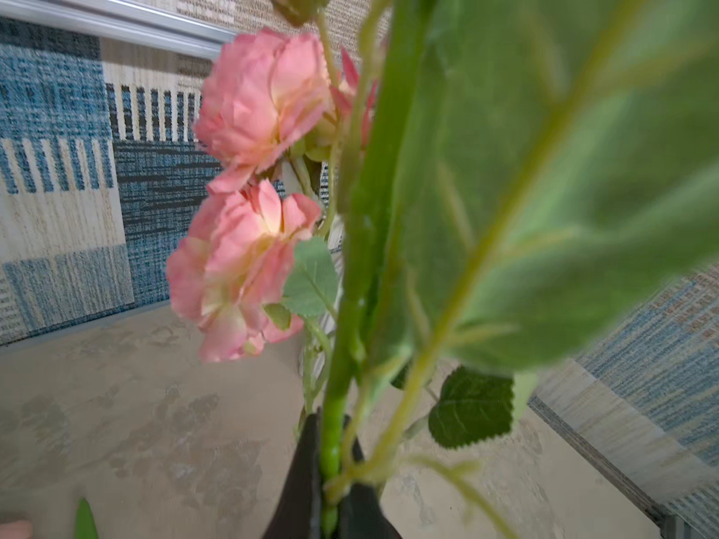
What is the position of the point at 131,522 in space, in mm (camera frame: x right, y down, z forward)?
(-231, 240, 292)

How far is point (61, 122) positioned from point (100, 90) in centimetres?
5.2

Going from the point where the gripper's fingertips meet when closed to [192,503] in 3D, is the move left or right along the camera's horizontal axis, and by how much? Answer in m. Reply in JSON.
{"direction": "left", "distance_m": 0.175}

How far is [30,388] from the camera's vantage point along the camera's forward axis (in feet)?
1.101

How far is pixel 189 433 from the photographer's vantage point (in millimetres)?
366

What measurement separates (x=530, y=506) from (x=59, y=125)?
0.753 meters

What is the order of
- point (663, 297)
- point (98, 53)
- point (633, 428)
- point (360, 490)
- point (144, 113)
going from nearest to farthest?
point (360, 490) → point (98, 53) → point (144, 113) → point (663, 297) → point (633, 428)

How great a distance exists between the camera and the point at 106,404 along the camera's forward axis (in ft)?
1.162

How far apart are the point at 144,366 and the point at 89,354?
73 mm

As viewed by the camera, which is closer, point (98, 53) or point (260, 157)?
point (260, 157)

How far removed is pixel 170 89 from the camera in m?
0.345

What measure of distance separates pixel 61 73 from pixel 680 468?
0.961 metres

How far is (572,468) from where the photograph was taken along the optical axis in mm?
543

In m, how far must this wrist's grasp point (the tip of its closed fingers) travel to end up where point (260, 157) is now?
0.092

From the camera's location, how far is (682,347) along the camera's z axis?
48.8cm

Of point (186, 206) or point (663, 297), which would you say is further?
point (663, 297)

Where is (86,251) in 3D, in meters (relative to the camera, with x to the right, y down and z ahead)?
(-0.369, -0.022, 0.378)

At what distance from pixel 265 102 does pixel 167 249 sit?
1.512 feet

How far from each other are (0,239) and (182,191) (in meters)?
0.202

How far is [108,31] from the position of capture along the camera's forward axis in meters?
0.245

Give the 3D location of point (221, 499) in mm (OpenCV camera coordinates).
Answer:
(-156, 241, 333)

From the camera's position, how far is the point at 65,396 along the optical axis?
34.4 centimetres

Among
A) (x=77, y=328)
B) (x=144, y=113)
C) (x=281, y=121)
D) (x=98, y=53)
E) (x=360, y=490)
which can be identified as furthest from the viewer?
(x=77, y=328)

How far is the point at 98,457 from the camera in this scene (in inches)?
12.46

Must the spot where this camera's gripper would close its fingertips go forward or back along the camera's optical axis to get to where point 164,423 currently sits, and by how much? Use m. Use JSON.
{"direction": "forward", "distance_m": 0.268}

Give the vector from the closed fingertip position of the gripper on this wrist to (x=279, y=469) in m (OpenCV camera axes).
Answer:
(-0.094, 0.186, 0.280)
